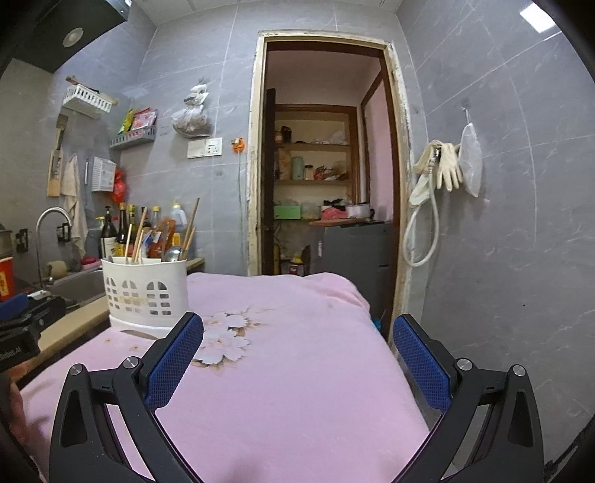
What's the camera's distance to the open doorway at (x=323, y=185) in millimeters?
That's 2246 millimetres.
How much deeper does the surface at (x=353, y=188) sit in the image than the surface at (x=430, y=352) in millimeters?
The surface at (x=353, y=188) is 2066 millimetres farther back.
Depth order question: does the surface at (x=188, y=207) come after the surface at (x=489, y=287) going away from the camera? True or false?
True.
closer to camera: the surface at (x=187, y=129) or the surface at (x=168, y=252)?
The surface at (x=168, y=252) is closer.
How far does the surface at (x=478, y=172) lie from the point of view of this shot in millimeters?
The camera is 545 millimetres from the surface at (x=478, y=172).
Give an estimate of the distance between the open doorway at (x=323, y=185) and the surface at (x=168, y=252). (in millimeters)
About 2056 millimetres apart.
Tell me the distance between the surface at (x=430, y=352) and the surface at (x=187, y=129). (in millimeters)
Estimated: 1075 millimetres.
